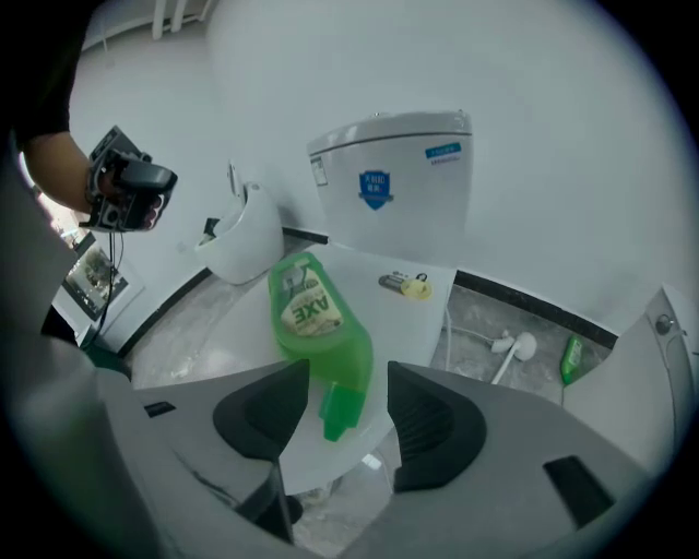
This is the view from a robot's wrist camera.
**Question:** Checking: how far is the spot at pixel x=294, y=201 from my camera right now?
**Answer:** 1.396 m

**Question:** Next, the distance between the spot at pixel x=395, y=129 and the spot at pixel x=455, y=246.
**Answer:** 0.287 m

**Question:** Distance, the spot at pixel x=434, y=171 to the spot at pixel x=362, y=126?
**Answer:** 0.198 m

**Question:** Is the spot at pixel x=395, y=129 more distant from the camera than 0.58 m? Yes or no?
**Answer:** No

